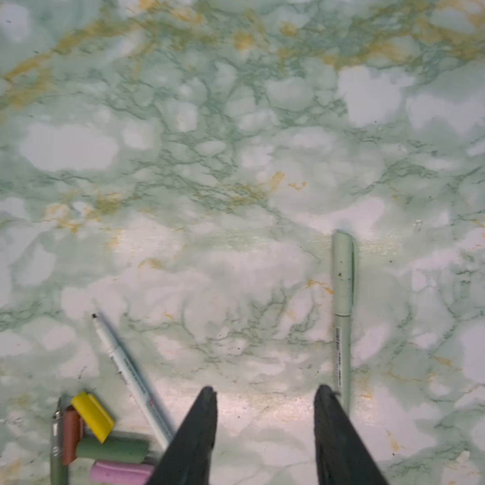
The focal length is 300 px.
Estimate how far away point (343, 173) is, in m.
0.22
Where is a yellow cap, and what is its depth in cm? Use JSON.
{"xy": [95, 416], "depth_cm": 24.2}
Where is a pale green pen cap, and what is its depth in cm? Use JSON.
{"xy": [342, 240], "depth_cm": 22.4}
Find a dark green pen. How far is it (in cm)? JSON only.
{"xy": [57, 466], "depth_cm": 24.6}
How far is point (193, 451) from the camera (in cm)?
6.7
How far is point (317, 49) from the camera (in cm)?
22.2
